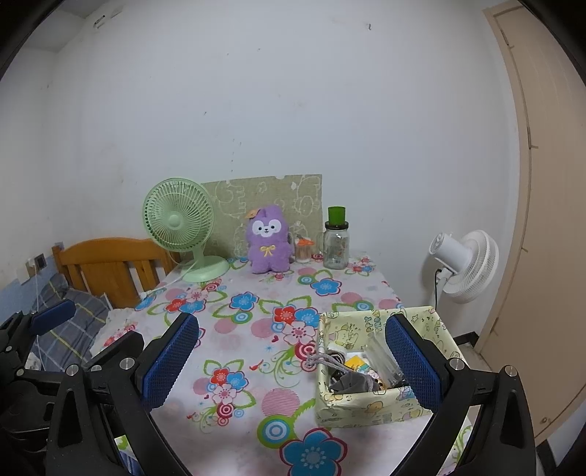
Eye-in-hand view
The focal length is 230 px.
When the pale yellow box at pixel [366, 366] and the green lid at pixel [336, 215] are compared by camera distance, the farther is the green lid.
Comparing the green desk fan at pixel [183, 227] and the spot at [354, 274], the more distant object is the spot at [354, 274].
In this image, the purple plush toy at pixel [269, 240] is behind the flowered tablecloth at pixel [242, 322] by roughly 210mm.
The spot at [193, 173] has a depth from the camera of 720mm.
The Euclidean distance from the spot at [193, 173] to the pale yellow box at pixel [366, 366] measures 774mm.
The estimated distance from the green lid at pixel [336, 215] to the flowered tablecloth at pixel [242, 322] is 392mm.
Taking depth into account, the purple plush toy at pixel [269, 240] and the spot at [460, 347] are 1383mm apart.
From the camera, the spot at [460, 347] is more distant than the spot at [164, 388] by 991mm.
